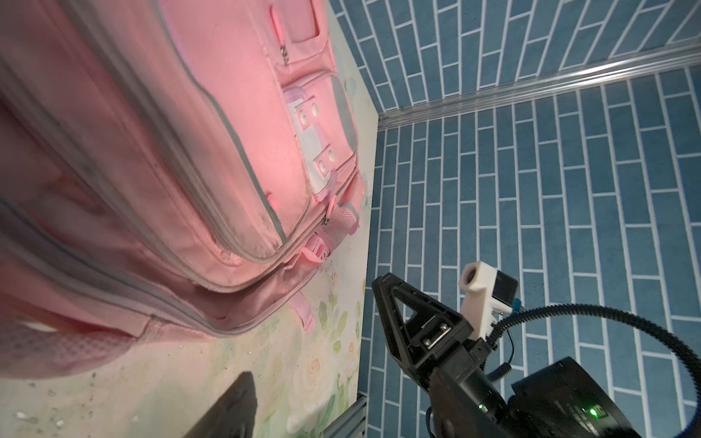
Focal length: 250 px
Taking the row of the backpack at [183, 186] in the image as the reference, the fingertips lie below it.
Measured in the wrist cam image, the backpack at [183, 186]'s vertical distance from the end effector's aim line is 0.05 meters up.
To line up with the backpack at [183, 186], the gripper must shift left.
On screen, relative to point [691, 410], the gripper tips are higher.
